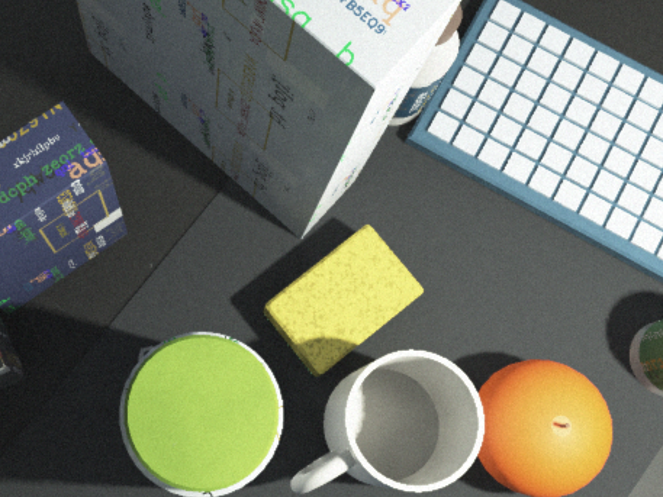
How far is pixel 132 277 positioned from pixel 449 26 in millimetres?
259

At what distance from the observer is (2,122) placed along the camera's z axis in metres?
0.678

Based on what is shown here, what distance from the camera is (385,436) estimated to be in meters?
0.665

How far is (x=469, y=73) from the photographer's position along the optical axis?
70.9cm

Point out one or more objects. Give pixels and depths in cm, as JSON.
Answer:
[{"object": "box", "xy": [23, 210], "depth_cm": 49.7}, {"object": "sponge", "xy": [341, 300], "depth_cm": 64.9}, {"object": "keyboard", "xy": [660, 180], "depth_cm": 71.3}]

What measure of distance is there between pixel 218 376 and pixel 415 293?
182 millimetres

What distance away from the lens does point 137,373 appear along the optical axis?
0.513 m

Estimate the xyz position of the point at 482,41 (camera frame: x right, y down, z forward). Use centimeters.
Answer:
(10.3, -14.3, 71.5)

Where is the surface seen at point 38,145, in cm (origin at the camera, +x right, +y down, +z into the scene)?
(-14.8, -5.2, 50.5)

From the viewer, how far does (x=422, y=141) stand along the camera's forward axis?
69.8 cm

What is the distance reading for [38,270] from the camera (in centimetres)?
60.4

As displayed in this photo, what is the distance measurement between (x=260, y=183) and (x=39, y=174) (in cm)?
17.7

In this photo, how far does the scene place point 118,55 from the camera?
25.45 inches

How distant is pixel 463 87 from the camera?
2.317 ft
